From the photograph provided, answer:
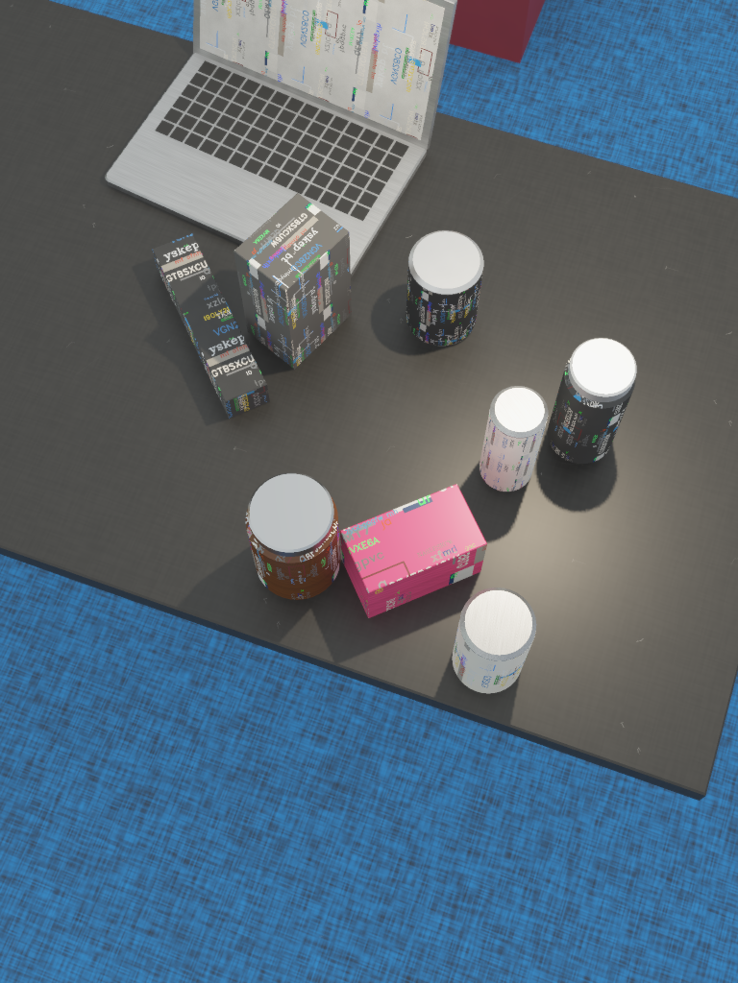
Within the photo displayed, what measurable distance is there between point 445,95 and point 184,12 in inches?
22.23

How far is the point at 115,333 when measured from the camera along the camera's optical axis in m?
1.360

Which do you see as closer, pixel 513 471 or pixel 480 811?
pixel 513 471

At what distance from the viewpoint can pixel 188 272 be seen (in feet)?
4.408

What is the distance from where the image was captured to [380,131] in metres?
1.447

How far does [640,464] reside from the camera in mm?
1300

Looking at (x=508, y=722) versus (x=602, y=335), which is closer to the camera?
(x=508, y=722)

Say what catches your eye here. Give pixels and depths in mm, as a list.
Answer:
- jar (591, 400): 1179 mm

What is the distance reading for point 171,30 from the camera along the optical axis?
8.547ft

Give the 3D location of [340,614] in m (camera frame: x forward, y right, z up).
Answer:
(1.239, -0.027, -0.119)

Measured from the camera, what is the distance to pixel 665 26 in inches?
102.64

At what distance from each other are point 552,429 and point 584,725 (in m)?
0.291

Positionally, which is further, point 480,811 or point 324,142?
point 480,811

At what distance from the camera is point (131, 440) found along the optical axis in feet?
4.303

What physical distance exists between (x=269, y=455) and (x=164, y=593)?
0.577 feet

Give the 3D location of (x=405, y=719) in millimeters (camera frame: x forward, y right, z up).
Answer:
(2056, 59, -364)

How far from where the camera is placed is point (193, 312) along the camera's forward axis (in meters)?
1.325

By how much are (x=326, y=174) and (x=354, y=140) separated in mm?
54
